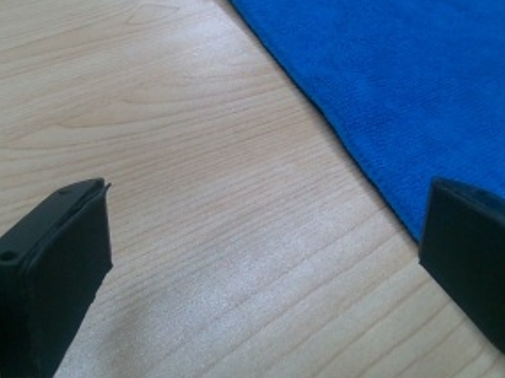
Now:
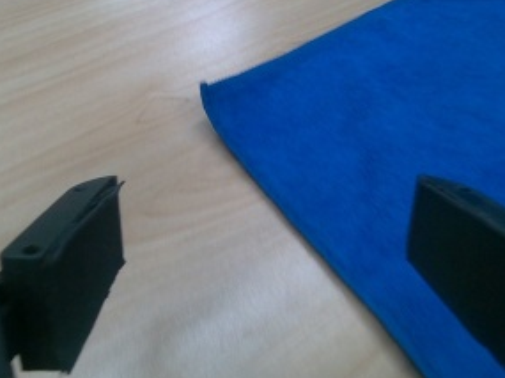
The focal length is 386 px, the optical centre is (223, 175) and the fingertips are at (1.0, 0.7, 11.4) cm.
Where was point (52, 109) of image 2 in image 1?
[40, 6]
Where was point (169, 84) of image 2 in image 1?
out of view
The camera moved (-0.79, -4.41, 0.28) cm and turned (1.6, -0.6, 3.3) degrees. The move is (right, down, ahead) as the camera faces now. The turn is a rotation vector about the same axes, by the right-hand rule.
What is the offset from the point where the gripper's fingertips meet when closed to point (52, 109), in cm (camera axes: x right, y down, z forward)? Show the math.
In image 1: (40, 6)
Lens distortion: small
With the camera's turn undone = (40, 6) rotated by (-1.6, 0.6, -3.3) degrees = (38, 30)
Parallax in y = 30 - 109 = -79 px
Pixels from centre = 30 - 175 = -145 px
Depth = (focal length · move down - pixels from centre · move ahead) / parallax = (386 · (-4.41) - (-145) · 0.28) / (-79) = (-1702.26 - (-40.6)) / (-79) = -1661.66 / (-79) = 21.0 cm
Right of the camera = (x - centre x) · depth / focal length = (52 - 223) · 21.0 / 386 = -9.3 cm
Down from the camera = (y - centre y) · depth / focal length = (109 - 175) · 21.0 / 386 = -3.6 cm
From the fingertips = (right, down, depth) - fingertips = (-9.3, -3.6, 21.0) - (1.0, 0.7, 11.4) = (-10.3, -4.3, 9.6) cm
Would the fingertips close on that exact spot? no
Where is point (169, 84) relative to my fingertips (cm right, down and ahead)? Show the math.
In image 1: out of view, so can't triangulate
Depth by eye ≈ 22.2 cm
Right of the camera = (x - centre x) · depth / focal length = (169 - 223) · 22.2 / 386 = -3.1 cm
Down from the camera = (y - centre y) · depth / focal length = (84 - 175) · 22.2 / 386 = -5.2 cm
From the fingertips = (right, down, depth) - fingertips = (-3.1, -5.2, 22.2) - (1.0, 0.7, 11.4) = (-4.1, -5.9, 10.8) cm
Would the fingertips close on that exact spot? no
